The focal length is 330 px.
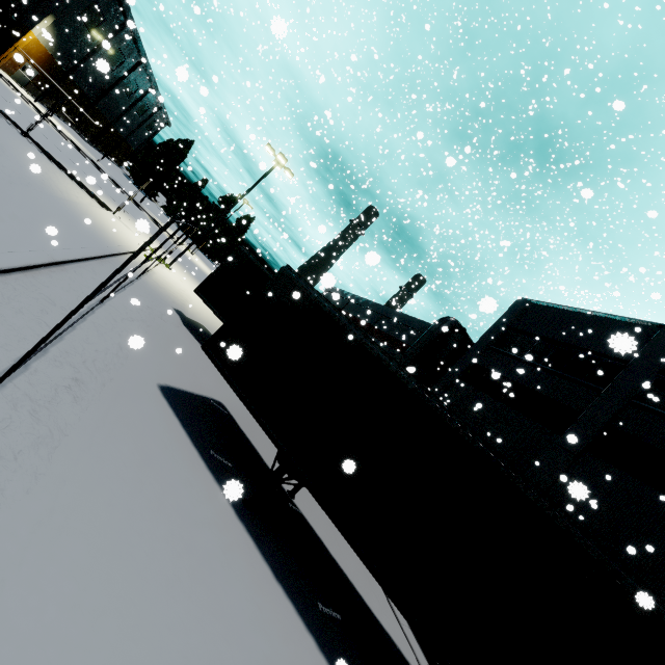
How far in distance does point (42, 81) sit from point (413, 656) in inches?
2457

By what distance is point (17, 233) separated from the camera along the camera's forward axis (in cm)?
761

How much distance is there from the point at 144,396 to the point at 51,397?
2289 millimetres

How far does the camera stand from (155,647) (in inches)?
132

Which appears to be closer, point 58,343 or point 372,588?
point 58,343

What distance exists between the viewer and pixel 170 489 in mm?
5363

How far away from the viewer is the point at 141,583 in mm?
3770

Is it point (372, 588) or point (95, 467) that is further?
point (372, 588)

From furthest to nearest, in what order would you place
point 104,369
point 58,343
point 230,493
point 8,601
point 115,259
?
point 115,259, point 104,369, point 58,343, point 8,601, point 230,493

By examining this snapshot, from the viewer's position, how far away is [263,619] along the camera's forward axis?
4762 mm

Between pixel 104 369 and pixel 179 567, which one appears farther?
pixel 104 369

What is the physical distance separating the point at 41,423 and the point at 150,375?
3706 mm

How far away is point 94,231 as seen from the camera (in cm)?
1312

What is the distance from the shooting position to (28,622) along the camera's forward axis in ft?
9.00

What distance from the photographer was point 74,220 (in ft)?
39.6

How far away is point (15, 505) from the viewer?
337cm

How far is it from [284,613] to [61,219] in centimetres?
1296

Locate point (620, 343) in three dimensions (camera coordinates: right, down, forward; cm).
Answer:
(232, 9, 268)

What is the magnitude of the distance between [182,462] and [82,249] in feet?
26.2

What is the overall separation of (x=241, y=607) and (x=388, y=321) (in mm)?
29117

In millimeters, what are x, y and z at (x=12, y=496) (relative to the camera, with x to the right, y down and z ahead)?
(-3262, 1671, 3395)

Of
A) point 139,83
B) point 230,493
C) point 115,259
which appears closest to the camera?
point 230,493

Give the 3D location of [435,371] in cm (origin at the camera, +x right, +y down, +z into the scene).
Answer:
(739, 279, 2377)
